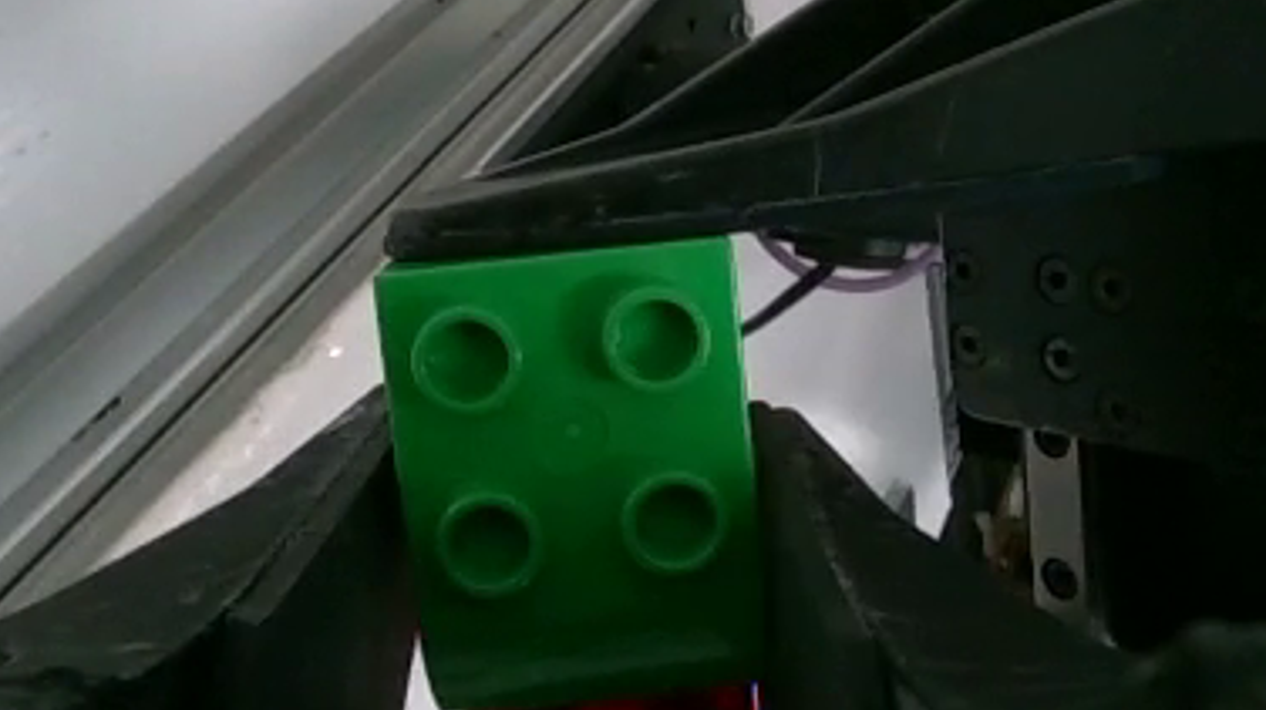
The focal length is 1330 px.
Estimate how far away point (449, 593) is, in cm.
12.2
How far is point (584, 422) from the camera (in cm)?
12.1
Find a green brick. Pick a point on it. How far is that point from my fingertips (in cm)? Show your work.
Where the fingertips would meet: pixel (582, 423), depth ≈ 14.9 cm
Green brick: pixel (570, 445), depth ≈ 12.1 cm
Forward = object depth − fingertip depth = 12.1 − 14.9 = -2.8 cm
Right of the fingertips ≈ 0.0 cm
Down from the fingertips ≈ -0.1 cm
Straight-line distance = √(forward² + right² + down²) = √((-2.8)² + 0.0² + (-0.1)²) = 2.8 cm
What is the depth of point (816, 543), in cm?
9.9
